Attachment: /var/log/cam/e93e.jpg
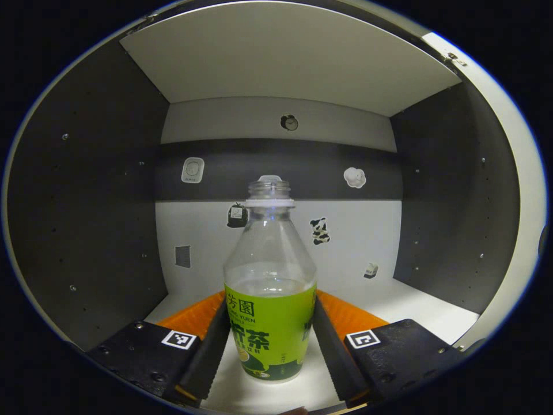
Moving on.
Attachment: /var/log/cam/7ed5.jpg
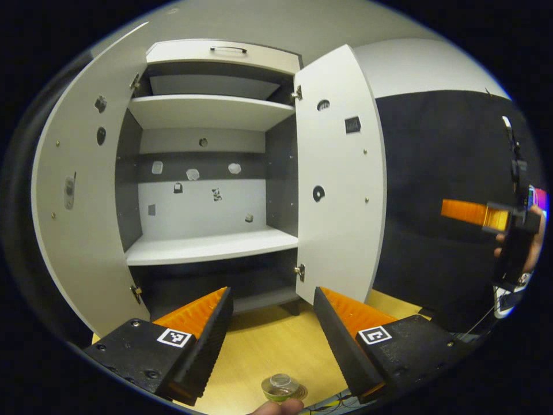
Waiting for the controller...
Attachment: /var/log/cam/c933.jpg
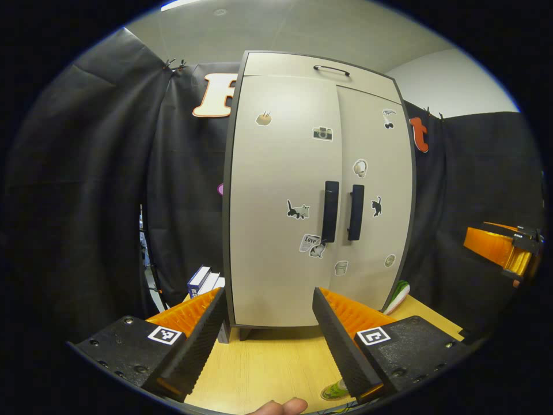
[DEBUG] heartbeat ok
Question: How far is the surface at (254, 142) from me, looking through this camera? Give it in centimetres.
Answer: Depth: 37.2 cm.

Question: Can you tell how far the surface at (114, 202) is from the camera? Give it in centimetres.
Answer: 44.5 cm or so.

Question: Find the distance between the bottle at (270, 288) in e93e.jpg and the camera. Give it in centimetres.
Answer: 8.9 cm.

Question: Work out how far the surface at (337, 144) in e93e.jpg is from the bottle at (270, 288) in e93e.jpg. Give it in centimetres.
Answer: My estimate is 30.9 cm.

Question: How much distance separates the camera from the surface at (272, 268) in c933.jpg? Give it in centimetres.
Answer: It's 40.0 cm away.

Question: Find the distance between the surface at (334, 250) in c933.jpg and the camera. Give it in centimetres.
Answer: Estimated at 40.3 cm.

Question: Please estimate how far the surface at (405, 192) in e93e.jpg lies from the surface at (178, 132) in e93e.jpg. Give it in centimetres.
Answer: approx 46.6 cm

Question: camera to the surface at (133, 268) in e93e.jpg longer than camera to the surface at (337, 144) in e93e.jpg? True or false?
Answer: false

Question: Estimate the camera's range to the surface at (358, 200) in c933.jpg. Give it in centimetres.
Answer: That's 36.4 cm.

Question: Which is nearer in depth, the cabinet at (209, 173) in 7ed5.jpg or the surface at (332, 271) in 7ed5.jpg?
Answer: The surface at (332, 271) in 7ed5.jpg is the nearer one.

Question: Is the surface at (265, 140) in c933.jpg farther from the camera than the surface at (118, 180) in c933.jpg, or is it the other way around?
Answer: The surface at (118, 180) in c933.jpg, by depth.

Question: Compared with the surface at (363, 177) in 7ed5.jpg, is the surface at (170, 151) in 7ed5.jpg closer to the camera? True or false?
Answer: false

